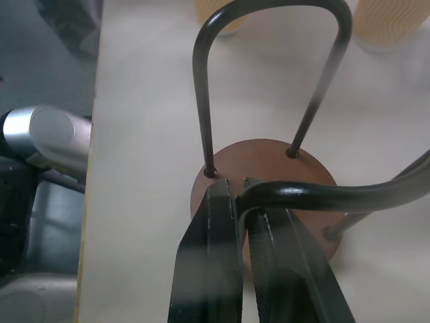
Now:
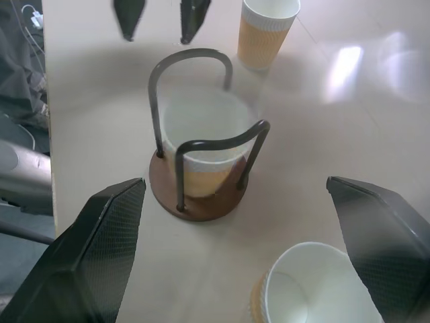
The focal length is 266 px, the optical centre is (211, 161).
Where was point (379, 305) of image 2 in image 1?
on the gripper
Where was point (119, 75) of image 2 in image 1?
[184, 46]
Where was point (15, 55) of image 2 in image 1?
[96, 13]
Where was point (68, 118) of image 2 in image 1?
[116, 99]
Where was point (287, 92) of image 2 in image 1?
[420, 88]
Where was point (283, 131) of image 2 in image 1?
[404, 151]
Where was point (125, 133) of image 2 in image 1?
[180, 127]
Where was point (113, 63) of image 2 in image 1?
[178, 30]
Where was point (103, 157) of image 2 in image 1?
[150, 157]
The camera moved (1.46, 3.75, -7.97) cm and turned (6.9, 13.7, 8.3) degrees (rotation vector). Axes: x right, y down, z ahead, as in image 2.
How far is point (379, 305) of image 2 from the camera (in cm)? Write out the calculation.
In image 1: it moves with the camera, so can't triangulate
Depth ≈ 7.3 cm
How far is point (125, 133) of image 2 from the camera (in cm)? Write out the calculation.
In image 1: (180, 127)
Lens distortion: small
With the camera's turn undone = (180, 127) rotated by (-6.9, -13.7, -8.3) degrees = (110, 168)
Parallax in y = 168 - 133 = 35 px
Pixels from centre = 168 - 161 = 7 px
Depth = (focal length × move down - pixels from centre × move ahead) / parallax = (266 × 3.75 - 7 × (-7.97)) / 35 = (997.5 - (-55.79)) / 35 = 1053.29 / 35 = 30.1 cm
